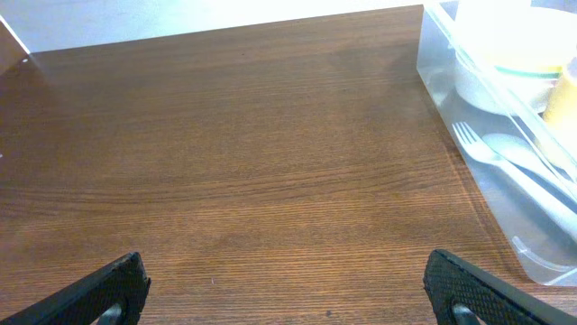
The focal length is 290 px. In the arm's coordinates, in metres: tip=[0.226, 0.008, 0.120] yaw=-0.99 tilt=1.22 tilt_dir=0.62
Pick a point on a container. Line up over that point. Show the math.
Container: pixel (532, 202)
Spot straight below the gripper: below the image
Offset right in the image: about 0.152 m
Offset up in the image: about 0.071 m
Image right, in the arm's axes = (cos(yaw), sin(yaw)) = (cos(-0.99), sin(-0.99)) = (0.549, -0.836)
Image up, in the arm's axes = (-sin(yaw), cos(yaw)) = (0.836, 0.549)
Move = offset right * image right + offset up * image up = 0.152 * (0.549, -0.836) + 0.071 * (0.836, 0.549) = (0.143, -0.088) m
New position = tip + move = (0.226, 0.008) + (0.143, -0.088) = (0.369, -0.080) m
Distance to move = sqrt(0.143^2 + (-0.088)^2) = 0.168 m
Lined up before moving (within 0.02 m)? 0.168 >= 0.02, so no
